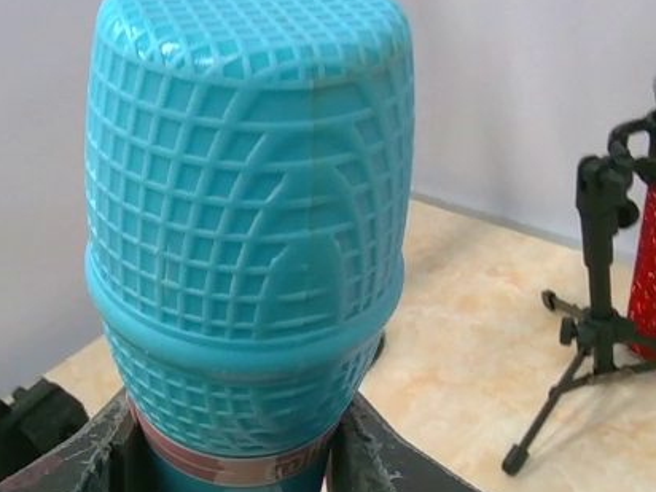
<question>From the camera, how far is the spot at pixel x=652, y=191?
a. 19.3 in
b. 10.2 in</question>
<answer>a</answer>
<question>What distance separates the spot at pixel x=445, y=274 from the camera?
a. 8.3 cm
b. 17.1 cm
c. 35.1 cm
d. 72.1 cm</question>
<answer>d</answer>
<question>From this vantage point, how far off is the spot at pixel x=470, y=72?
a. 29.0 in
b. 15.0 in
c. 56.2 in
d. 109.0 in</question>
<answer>a</answer>
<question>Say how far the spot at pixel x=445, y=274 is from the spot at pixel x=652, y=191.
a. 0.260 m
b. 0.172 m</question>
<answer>a</answer>
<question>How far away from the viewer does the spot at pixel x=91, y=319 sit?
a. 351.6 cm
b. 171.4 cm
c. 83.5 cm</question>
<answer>c</answer>
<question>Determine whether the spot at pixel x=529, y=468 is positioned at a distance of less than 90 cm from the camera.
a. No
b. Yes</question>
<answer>b</answer>
